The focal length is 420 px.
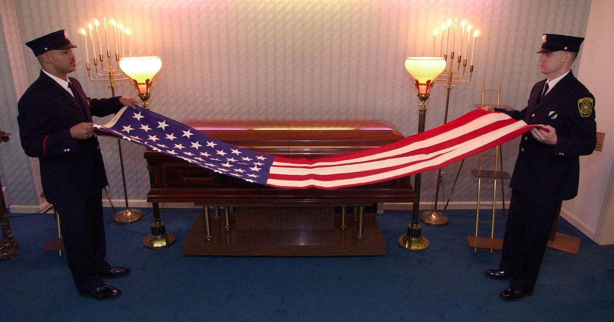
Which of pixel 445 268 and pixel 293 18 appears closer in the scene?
pixel 445 268

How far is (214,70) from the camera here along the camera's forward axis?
377 cm

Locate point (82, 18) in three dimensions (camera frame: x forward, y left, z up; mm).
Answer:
(3627, 1944, 1232)

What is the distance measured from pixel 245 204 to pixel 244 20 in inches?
66.0

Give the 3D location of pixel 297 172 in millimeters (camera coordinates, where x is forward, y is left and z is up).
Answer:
(2602, 62, -71)

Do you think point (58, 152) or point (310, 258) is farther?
point (310, 258)

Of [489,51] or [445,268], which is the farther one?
[489,51]

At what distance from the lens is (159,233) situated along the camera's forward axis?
3402mm

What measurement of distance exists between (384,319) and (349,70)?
2.18 m

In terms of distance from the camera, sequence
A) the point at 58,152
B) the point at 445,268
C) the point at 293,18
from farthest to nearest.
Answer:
the point at 293,18 → the point at 445,268 → the point at 58,152

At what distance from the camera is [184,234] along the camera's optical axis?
362 cm

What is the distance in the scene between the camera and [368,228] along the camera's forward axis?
11.3 feet

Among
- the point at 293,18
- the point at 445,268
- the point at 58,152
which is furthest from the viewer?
the point at 293,18

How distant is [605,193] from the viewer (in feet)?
11.3

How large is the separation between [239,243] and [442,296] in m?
1.50

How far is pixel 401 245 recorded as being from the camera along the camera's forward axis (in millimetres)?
3383

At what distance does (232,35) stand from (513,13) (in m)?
2.49

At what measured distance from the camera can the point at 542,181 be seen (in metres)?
2.49

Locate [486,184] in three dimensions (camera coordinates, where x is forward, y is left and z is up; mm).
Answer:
(4223, -1810, -234)

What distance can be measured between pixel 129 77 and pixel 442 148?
2.77 m

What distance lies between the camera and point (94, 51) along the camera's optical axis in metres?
3.62

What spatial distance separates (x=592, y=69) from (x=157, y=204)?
3.82 meters

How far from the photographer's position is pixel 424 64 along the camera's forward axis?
9.61 feet
